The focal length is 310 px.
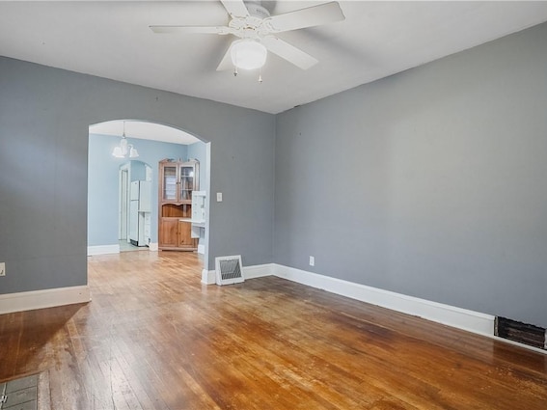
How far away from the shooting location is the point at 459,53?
306cm

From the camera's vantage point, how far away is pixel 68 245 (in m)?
3.49

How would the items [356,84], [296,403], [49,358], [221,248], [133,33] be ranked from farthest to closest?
1. [221,248]
2. [356,84]
3. [133,33]
4. [49,358]
5. [296,403]

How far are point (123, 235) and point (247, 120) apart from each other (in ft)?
21.9

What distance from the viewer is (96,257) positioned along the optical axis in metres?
6.37

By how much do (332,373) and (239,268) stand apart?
8.86 feet

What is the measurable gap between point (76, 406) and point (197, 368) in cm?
74

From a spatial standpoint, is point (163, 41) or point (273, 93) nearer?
point (163, 41)

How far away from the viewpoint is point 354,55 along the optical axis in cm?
312

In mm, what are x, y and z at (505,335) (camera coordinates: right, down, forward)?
(1990, 1122, 2774)

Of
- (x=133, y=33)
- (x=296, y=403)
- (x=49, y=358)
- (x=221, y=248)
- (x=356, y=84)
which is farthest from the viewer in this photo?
(x=221, y=248)

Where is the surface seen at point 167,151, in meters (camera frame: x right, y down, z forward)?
(-2.68, -1.33, 7.79)

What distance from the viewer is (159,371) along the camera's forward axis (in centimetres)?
213

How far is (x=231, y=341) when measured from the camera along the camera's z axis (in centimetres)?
264

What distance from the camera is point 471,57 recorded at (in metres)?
2.99

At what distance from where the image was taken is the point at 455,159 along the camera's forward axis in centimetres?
309

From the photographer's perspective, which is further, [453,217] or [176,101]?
[176,101]

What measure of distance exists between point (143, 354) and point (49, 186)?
2.24m

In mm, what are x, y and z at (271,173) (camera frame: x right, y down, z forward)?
(-38, -529, 5213)

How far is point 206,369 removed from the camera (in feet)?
7.20

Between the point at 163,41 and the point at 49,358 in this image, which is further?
the point at 163,41

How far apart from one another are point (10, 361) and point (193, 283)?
2431 millimetres

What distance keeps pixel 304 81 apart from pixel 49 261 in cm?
357
